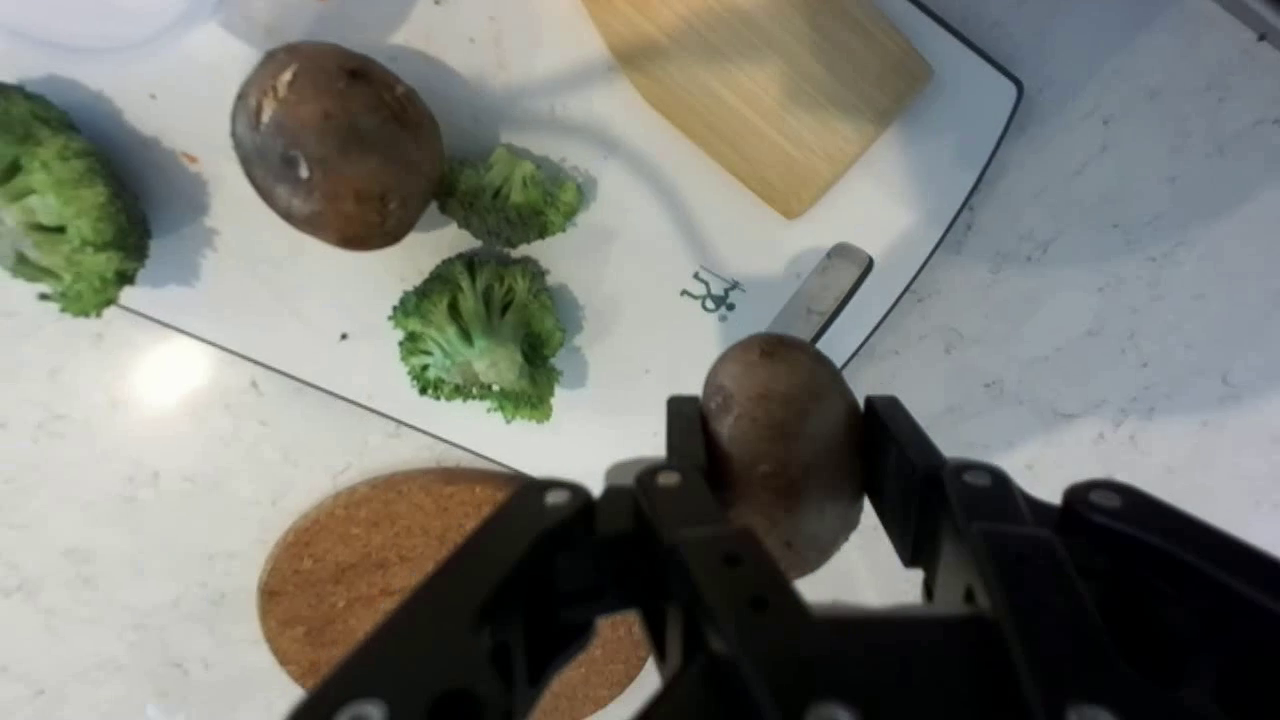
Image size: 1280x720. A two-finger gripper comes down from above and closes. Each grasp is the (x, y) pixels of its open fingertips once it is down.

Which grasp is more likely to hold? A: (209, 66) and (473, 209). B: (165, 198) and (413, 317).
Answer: A

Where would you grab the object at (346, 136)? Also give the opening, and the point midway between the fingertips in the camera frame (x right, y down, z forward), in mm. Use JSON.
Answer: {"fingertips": [[227, 28], [461, 224]], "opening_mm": 74, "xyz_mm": [-80, -63, 202]}

